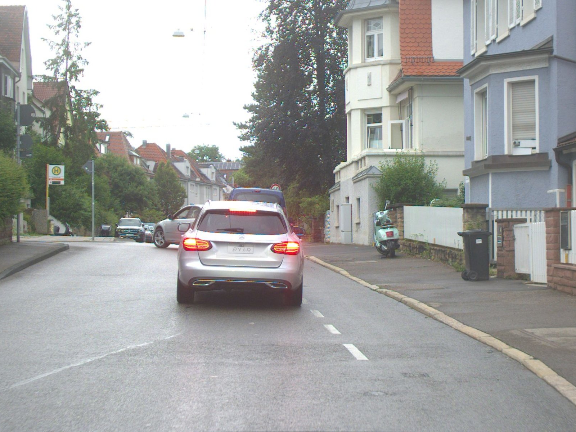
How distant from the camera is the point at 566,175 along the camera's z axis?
25958 millimetres

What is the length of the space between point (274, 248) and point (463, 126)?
25.3 metres

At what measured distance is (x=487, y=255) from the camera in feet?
73.0

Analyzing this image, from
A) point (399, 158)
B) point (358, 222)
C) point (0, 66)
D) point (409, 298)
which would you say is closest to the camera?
point (409, 298)

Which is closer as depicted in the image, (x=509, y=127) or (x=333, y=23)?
(x=509, y=127)

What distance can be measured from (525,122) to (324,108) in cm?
2646

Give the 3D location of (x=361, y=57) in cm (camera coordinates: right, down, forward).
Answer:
(272, -586, 4580)

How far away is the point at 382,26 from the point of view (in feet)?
145

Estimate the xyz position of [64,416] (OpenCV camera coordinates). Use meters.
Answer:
(-1.53, 1.37, 8.48)

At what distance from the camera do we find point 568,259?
19246 mm

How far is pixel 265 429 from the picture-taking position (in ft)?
27.2

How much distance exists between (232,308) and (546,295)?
4.76m

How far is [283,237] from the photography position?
16432 millimetres

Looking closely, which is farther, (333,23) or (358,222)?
(333,23)

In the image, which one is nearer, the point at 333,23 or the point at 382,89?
the point at 382,89

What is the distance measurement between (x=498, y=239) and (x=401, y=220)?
942cm

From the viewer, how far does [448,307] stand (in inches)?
667

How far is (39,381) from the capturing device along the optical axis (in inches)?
399

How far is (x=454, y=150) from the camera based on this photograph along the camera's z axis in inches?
1598

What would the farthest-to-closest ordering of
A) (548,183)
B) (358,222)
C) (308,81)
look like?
(308,81), (358,222), (548,183)

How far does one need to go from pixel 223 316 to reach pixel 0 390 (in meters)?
6.35

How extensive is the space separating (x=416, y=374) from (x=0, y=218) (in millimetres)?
20671

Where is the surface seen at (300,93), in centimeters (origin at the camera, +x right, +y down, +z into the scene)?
(56, -529, 5347)
